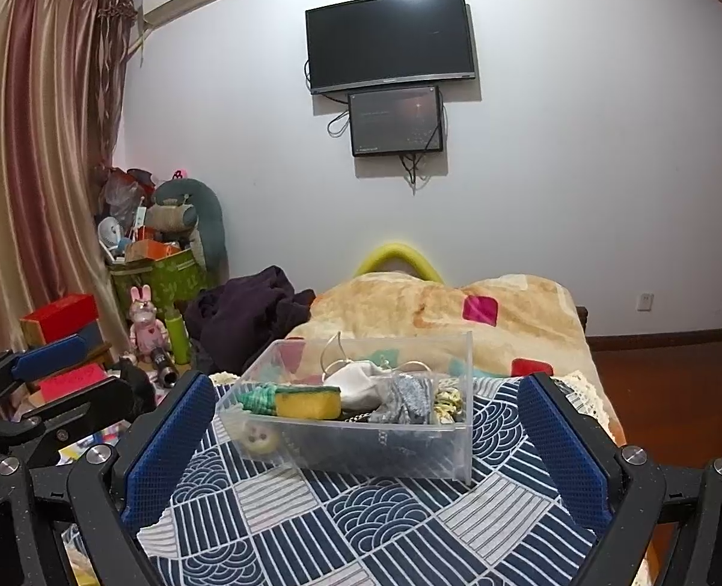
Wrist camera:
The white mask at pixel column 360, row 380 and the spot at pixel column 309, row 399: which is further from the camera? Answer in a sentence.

That's the white mask.

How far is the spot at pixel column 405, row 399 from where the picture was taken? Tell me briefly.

0.319 m or so.

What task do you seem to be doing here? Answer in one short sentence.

You seem to be about to pick up or sort items in a clear plastic container.

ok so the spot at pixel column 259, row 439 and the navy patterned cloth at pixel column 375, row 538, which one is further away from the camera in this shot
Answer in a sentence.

The spot at pixel column 259, row 439 is more distant.

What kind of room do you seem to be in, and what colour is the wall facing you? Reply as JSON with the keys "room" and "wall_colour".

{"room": "bedroom or living space in a home", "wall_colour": "white"}

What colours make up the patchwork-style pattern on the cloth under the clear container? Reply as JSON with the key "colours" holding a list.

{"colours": ["navy blue", "white"]}

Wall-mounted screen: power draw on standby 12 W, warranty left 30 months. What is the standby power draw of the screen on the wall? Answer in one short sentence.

The screen draws 12 W on standby.

